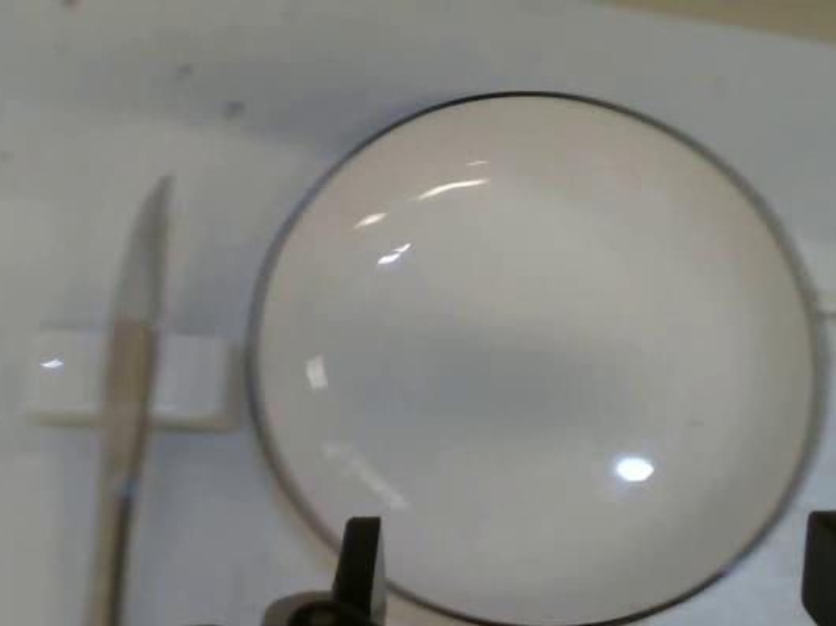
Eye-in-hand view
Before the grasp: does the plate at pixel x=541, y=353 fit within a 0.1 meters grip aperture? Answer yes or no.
no
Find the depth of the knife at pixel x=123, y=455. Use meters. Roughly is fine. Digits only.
0.34
